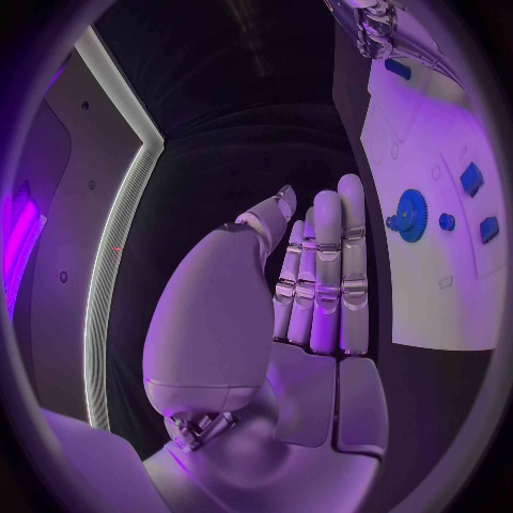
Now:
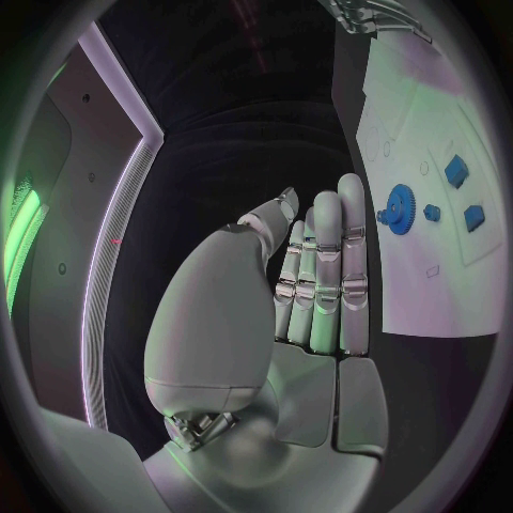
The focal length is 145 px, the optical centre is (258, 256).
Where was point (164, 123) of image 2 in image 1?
[163, 129]
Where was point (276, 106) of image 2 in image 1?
[276, 109]
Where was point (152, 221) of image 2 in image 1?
[153, 229]
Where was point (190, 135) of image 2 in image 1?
[190, 140]
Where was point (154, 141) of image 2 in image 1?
[154, 148]
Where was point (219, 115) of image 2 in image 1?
[219, 120]
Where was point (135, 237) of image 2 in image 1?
[136, 245]
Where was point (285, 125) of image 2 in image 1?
[286, 128]
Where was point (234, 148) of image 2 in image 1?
[235, 152]
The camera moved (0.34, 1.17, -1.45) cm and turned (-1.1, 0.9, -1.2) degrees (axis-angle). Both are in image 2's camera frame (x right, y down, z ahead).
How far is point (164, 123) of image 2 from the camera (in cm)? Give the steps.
Same point in image 1: (163, 129)
Lens distortion: too large to triangulate
Estimated depth ≈ 114.5 cm
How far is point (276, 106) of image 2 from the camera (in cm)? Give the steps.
Same point in image 1: (276, 109)
Lens distortion: small
Corrected for the turn = (276, 109) rotated by (1.1, -0.9, 1.2) degrees = (277, 104)
Shift in y = 104 - 106 = -2 px, too small to triangulate
Estimated depth ≈ 85.2 cm
